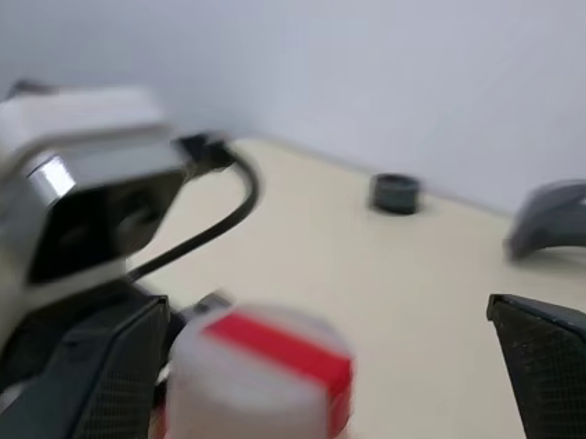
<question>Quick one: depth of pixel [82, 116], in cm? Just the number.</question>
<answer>14.6</answer>
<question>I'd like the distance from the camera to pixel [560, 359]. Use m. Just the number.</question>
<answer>0.080</answer>
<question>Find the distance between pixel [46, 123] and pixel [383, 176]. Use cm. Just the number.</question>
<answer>57.2</answer>
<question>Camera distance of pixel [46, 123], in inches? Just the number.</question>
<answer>5.4</answer>
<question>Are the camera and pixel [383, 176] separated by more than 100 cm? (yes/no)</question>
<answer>no</answer>
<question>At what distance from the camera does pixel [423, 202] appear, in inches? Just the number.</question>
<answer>27.2</answer>
